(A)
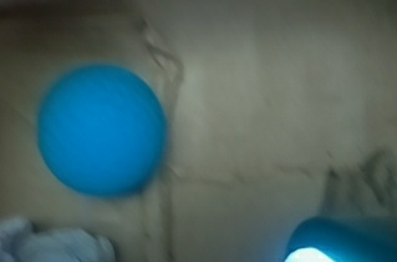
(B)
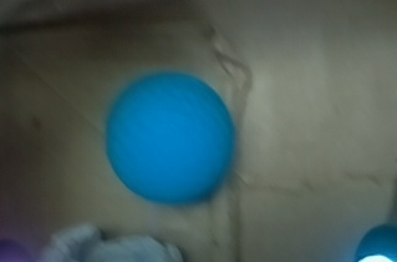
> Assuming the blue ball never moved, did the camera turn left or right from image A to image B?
left
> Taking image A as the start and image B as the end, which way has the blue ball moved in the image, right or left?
right
